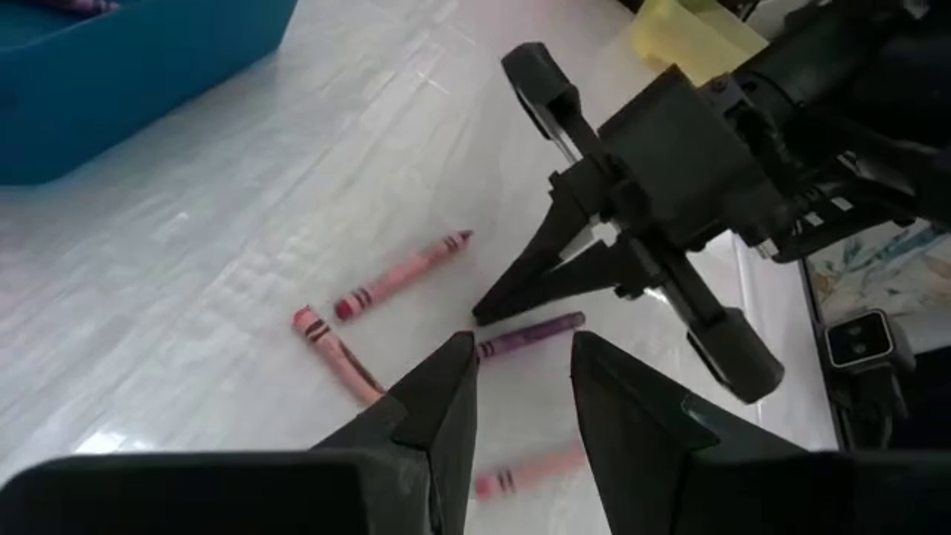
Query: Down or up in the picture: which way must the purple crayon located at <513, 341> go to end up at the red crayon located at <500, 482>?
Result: Down.
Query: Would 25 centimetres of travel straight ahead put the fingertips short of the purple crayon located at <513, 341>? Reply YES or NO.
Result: NO.
